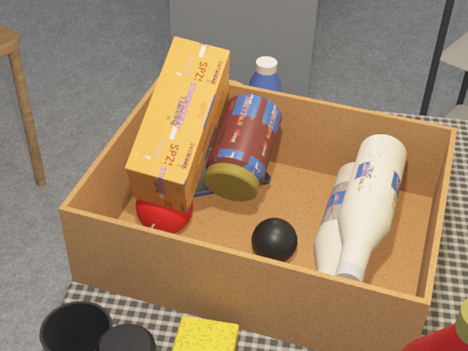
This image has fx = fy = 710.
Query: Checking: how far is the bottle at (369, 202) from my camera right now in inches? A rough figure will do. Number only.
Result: 31
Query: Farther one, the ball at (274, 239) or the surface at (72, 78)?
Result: surface at (72, 78)
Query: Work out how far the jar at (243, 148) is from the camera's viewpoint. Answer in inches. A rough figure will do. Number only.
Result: 33
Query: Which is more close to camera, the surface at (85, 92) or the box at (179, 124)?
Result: box at (179, 124)
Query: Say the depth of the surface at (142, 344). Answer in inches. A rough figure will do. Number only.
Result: 24
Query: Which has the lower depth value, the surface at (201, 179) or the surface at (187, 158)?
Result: surface at (187, 158)
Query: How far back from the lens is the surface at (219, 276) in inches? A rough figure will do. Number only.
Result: 30
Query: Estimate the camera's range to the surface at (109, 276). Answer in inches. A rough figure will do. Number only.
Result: 32
